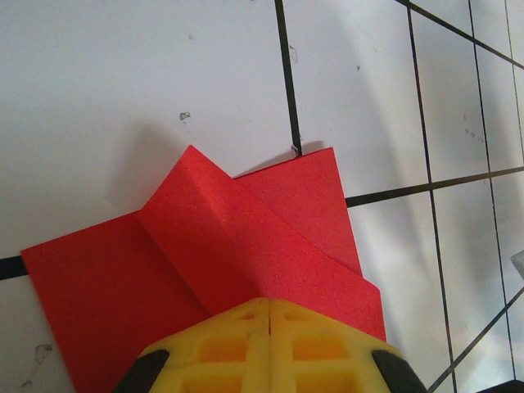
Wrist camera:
In your own frame, how far and which ways do you need to move to touch the red paper at x=237, y=254? Answer in a sentence.
Answer:
0.008 m to the left, 0.018 m up and 0.005 m forward to get there.
